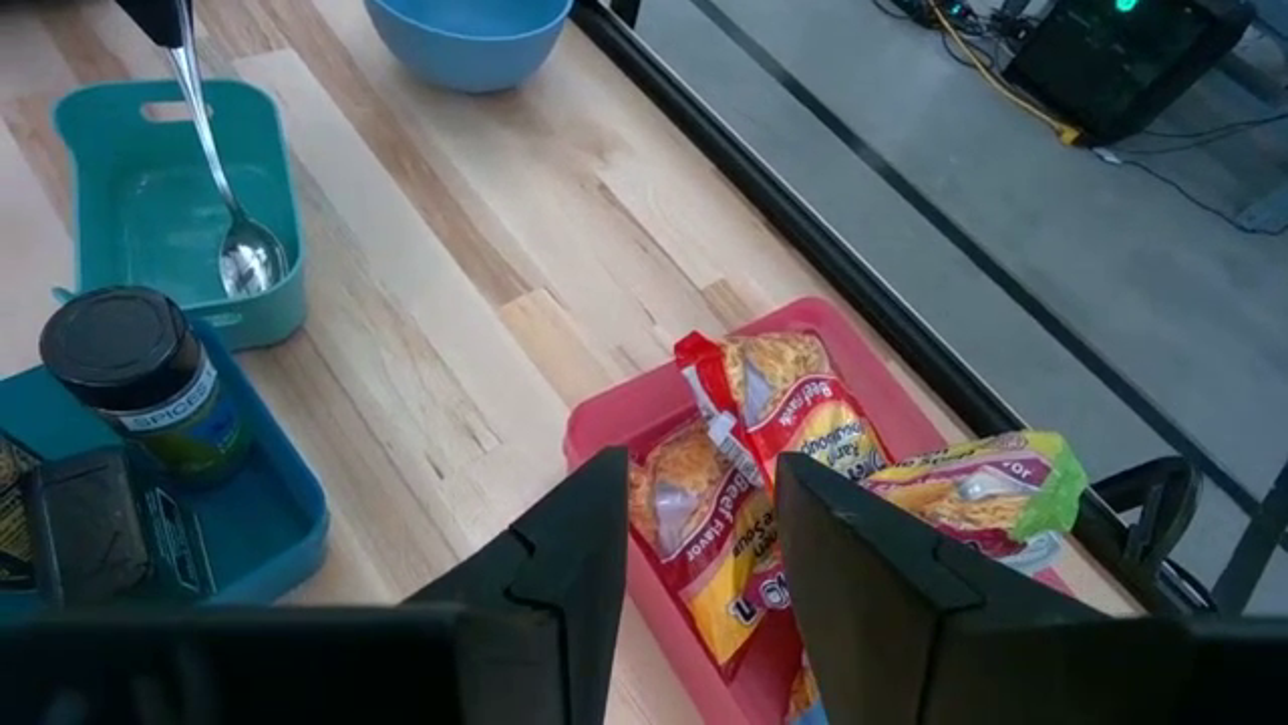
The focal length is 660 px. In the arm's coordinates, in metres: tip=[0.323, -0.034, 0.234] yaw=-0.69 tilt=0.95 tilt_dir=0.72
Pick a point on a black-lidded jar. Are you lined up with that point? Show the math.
Black-lidded jar: at (123, 353)
Where the gripper would land if it went straight down: (550, 675)
Error right in the image ≈ -0.175 m
Error up in the image ≈ 0.086 m
Image right, in the arm's axes = (cos(yaw), sin(yaw)) = (cos(-0.69), sin(-0.69)) = (0.771, -0.637)
Image up, in the arm's axes = (-sin(yaw), cos(yaw)) = (0.637, 0.771)
Move = error right × image right + error up × image up = -0.175 × (0.771, -0.637) + 0.086 × (0.637, 0.771) = (-0.080, 0.178) m
Goal = tip + move = (0.323, -0.034) + (-0.080, 0.178) = (0.243, 0.144) m
Distance to move = √((-0.080)² + 0.178²) = 0.195 m
Lined up (within 0.02 m)? 0.195 ≥ 0.02, so no
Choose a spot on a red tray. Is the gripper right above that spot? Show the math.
Red tray: at (636, 409)
Where the gripper would land if it went straight down: (550, 675)
Error right in the image ≈ 0.028 m
Error up in the image ≈ 0.119 m
Image right, in the arm's axes = (cos(yaw), sin(yaw)) = (cos(-0.69), sin(-0.69)) = (0.771, -0.637)
Image up, in the arm's axes = (-sin(yaw), cos(yaw)) = (0.637, 0.771)
Move = error right × image right + error up × image up = 0.028 × (0.771, -0.637) + 0.119 × (0.637, 0.771) = (0.097, 0.074) m
Goal = tip + move = (0.323, -0.034) + (0.097, 0.074) = (0.420, 0.040) m
Distance to move = √(0.097² + 0.074²) = 0.122 m
Lined up (within 0.02 m)? 0.122 ≥ 0.02, so no
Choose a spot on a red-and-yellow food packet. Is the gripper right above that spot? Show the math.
Red-and-yellow food packet: at (779, 405)
Where the gripper would land if it went straight down: (550, 675)
Error right in the image ≈ 0.095 m
Error up in the image ≈ 0.115 m
Image right, in the arm's axes = (cos(yaw), sin(yaw)) = (cos(-0.69), sin(-0.69)) = (0.771, -0.637)
Image up, in the arm's axes = (-sin(yaw), cos(yaw)) = (0.637, 0.771)
Move = error right × image right + error up × image up = 0.095 × (0.771, -0.637) + 0.115 × (0.637, 0.771) = (0.147, 0.028) m
Goal = tip + move = (0.323, -0.034) + (0.147, 0.028) = (0.470, -0.006) m
Distance to move = √(0.147² + 0.028²) = 0.150 m
Lined up (within 0.02 m)? 0.150 ≥ 0.02, so no
